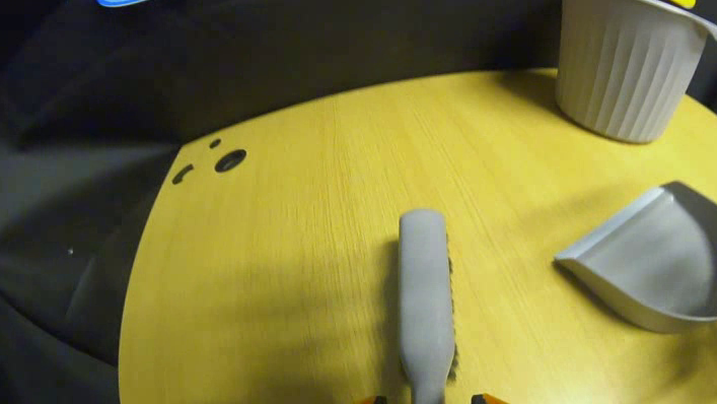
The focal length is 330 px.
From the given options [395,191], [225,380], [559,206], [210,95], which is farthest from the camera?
[210,95]

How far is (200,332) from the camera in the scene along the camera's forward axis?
0.27 meters

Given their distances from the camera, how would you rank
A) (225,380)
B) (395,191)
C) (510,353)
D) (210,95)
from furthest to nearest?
(210,95), (395,191), (225,380), (510,353)

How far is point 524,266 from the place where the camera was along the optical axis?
9.33 inches

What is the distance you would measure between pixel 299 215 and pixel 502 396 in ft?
0.91

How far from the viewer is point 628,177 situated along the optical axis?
0.28 m

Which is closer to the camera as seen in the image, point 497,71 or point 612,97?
point 612,97

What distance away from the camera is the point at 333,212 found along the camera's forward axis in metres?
0.34

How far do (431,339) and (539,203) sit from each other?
0.681ft

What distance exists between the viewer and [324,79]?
519 millimetres

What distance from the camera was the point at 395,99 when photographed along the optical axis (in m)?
0.50

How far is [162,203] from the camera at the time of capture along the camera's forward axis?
44.8cm

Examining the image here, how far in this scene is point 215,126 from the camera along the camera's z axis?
557 mm

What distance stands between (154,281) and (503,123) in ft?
1.65

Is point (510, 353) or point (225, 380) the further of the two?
point (225, 380)

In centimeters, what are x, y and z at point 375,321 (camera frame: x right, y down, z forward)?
(1.1, 10.5, 23.7)

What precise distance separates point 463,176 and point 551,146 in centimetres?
12.9

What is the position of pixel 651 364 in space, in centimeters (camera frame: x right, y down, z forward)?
(21.6, 13.2, 13.7)

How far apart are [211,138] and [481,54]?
0.51 m

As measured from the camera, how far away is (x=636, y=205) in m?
0.24

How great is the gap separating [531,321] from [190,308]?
32.3cm

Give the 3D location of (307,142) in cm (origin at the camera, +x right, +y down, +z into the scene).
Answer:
(-7.5, -9.8, 45.9)
